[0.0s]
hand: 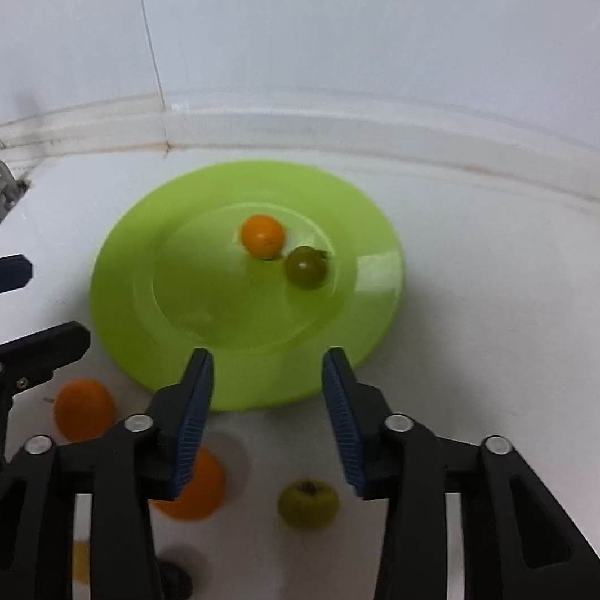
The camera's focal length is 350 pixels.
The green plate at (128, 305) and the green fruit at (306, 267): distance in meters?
0.121 metres.
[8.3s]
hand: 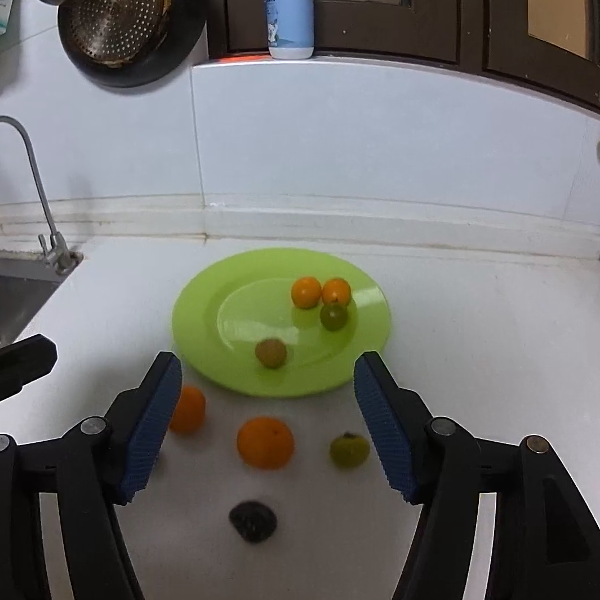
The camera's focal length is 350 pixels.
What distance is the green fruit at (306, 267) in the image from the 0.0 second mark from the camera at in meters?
0.217 metres.
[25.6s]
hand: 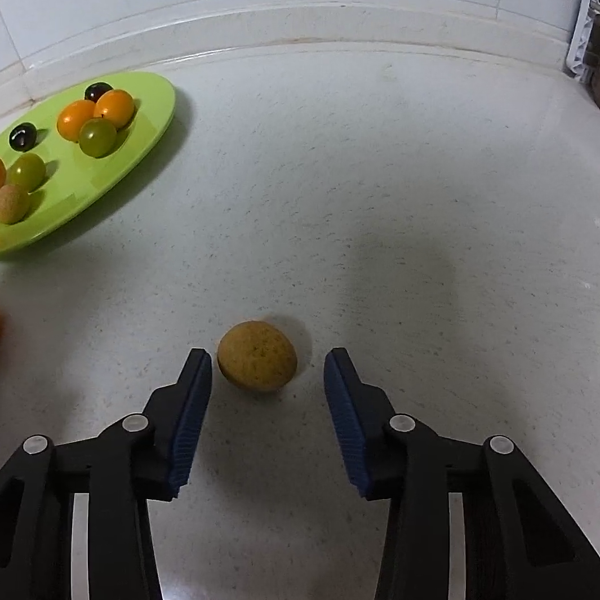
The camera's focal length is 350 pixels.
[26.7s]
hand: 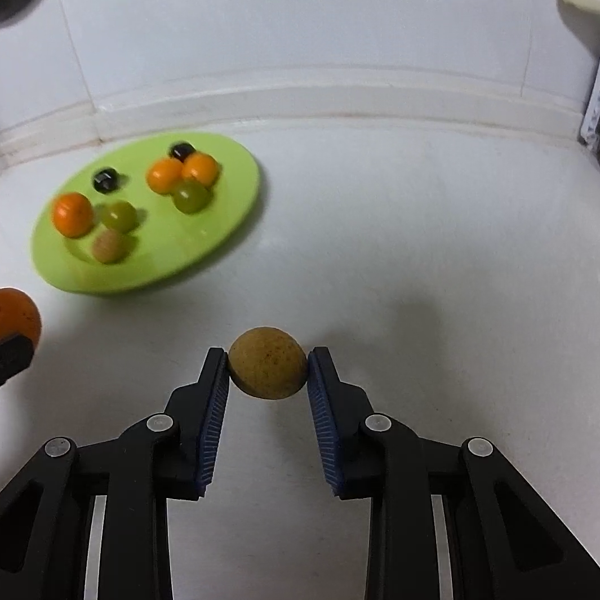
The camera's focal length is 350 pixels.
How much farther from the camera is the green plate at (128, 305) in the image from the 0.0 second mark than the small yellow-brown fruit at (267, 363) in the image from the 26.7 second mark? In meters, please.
0.114 metres.
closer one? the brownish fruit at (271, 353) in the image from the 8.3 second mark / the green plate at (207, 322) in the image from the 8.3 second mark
The brownish fruit.
